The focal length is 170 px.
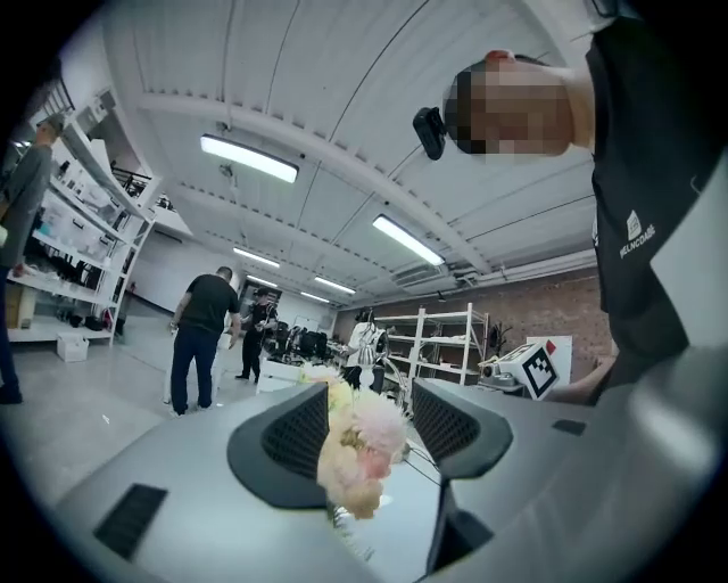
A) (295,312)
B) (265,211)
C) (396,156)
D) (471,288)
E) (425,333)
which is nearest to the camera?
(396,156)

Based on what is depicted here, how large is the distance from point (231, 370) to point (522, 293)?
5195mm

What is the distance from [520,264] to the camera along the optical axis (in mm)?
2424

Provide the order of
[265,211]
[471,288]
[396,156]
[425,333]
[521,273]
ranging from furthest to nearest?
[425,333] > [471,288] > [265,211] > [521,273] > [396,156]

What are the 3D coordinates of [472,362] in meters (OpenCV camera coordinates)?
(1.781, 1.141, 2.494)

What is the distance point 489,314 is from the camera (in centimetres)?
256.0

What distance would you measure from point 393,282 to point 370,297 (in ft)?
4.79

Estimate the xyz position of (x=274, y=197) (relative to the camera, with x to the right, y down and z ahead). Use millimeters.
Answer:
(-1433, -1524, 2296)

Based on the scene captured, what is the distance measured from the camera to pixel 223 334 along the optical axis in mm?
1434

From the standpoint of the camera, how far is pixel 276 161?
129.0 cm

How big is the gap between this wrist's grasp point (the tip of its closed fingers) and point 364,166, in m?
2.01

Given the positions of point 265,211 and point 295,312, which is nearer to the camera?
point 265,211

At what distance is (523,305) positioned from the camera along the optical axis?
2.10 metres

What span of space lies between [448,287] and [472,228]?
152.6 cm

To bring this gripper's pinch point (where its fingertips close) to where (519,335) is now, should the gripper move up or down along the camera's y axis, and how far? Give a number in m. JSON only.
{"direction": "down", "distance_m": 0.561}

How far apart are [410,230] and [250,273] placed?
5338 mm

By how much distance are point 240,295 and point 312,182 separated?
5.26 meters

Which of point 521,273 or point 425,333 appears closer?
point 521,273

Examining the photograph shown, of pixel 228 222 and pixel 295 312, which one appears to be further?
pixel 295 312

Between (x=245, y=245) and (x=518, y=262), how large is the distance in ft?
21.04

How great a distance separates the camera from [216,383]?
1.25 meters

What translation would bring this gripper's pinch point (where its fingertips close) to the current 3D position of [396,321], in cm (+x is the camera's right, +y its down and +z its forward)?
(71.7, 59.7, 392.8)

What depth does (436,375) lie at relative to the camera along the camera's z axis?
3.00 metres

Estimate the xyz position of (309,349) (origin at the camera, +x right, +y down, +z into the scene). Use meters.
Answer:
(-1.786, 1.735, 5.179)

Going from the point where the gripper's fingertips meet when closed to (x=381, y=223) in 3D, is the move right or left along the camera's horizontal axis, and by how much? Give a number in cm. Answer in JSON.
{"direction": "right", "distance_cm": 17.7}

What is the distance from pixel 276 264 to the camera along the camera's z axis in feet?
13.01

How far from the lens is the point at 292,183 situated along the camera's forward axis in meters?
2.00
